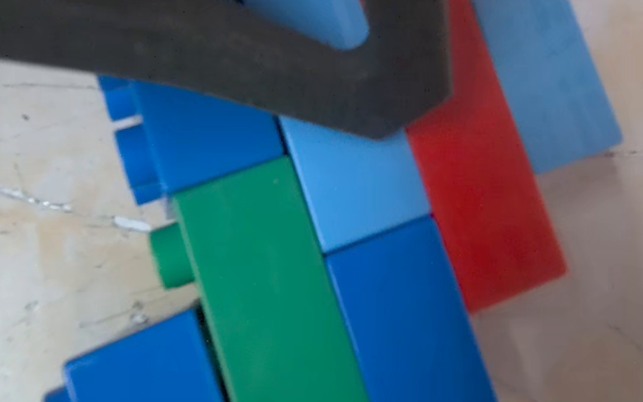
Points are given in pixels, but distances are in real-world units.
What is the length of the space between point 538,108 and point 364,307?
1.90 inches

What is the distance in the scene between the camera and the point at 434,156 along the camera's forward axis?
0.309 feet

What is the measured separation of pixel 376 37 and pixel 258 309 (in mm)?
41

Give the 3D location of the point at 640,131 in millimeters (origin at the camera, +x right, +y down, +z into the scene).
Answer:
(78, -16, 137)

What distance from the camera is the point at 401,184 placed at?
92mm

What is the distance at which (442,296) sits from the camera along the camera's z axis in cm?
9.1

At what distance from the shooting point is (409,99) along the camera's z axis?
8.3 cm

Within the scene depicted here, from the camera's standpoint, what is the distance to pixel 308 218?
88 mm

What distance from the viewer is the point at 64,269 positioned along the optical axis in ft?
0.360

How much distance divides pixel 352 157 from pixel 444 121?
1.8 centimetres

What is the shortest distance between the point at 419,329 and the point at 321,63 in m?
0.043

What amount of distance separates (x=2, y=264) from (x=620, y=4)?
155 millimetres

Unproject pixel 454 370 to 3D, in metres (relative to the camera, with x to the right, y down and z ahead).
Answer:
(0.021, 0.025, 0.090)

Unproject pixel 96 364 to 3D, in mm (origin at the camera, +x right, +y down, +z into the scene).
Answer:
(-33, 22, 81)

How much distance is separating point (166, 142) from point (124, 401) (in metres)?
0.036

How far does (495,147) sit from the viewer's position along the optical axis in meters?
0.097

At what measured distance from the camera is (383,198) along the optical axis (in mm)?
91

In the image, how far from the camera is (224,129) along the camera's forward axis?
0.285 feet
